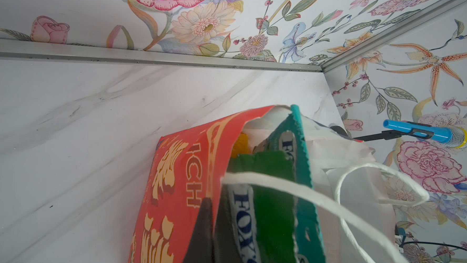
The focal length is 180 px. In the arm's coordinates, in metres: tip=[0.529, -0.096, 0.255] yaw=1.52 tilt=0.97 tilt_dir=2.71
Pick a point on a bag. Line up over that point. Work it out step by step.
Bag: at (175, 239)
Where the gripper would land: (139, 197)
Gap right in the image: about -0.007 m, after correcting for the viewing angle (in raw pixels, the point is right of the landing spot)
Gap up in the image: about -0.016 m
Image right, in the arm's axes = (cos(yaw), sin(yaw)) = (cos(1.52), sin(1.52)) = (0.051, 0.999)
Image up, in the arm's axes = (-sin(yaw), cos(yaw)) = (-0.999, 0.051)
Move = gap right * image right + gap up * image up = -0.007 * (0.051, 0.999) + (-0.016) * (-0.999, 0.051) = (0.016, -0.008) m
New position = tip + move = (0.529, -0.096) + (0.016, -0.008) = (0.545, -0.104) m
Length of the move = sqrt(0.016^2 + (-0.008)^2) = 0.018 m
Lined up before moving (within 0.02 m)? 0.018 < 0.02, so yes
